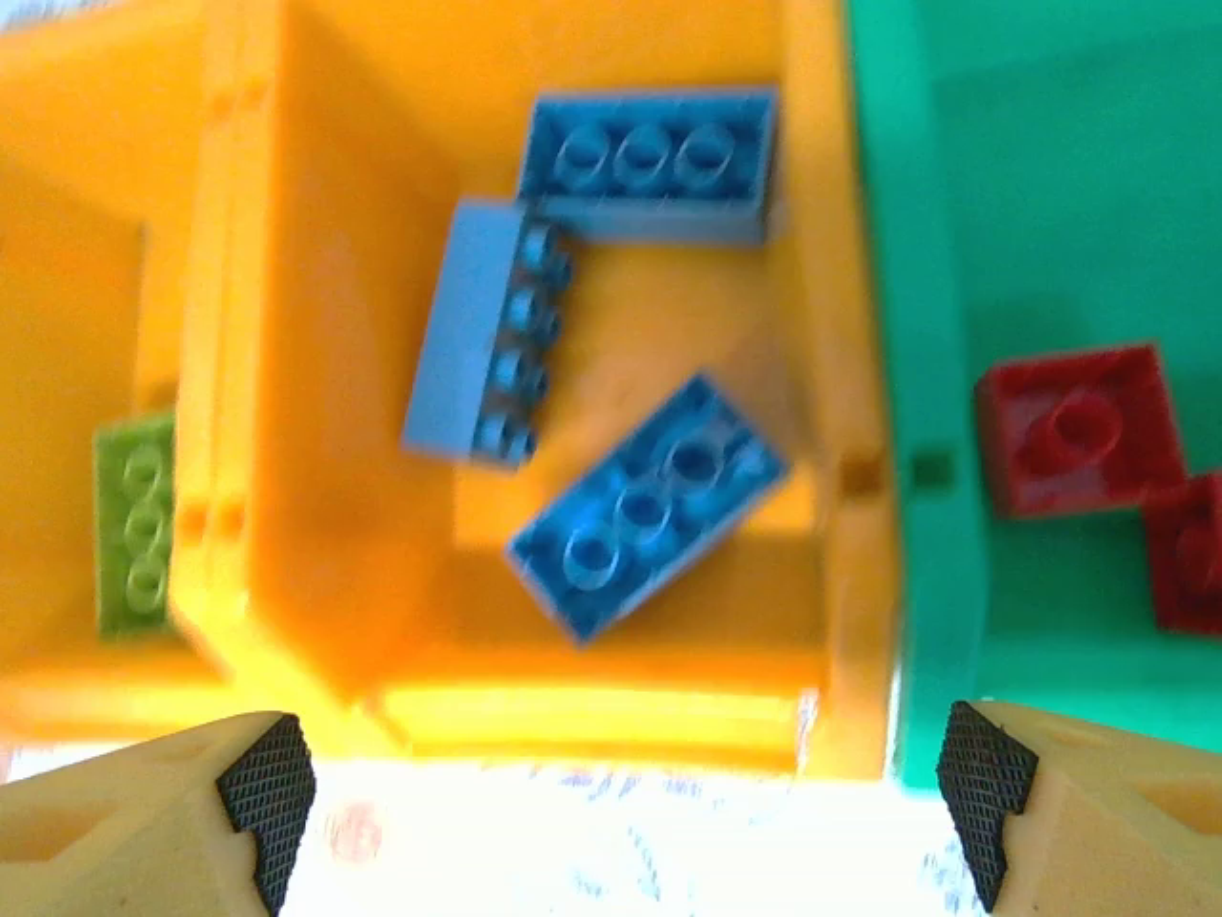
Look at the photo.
### If some code reports x(the red lego located at <1079, 438>) > x(the blue brick located at <663, 497>) for this photo, which way across the image, right or left, does its x-axis run?
Right.

### If only the left half of the picture were kept, would the red lego located at <1079, 438> be cropped out?
Yes.

### Moving sideways, through which edge could the green container located at <1041, 134> leave the frame only after the longer trip: right or left?
Left.

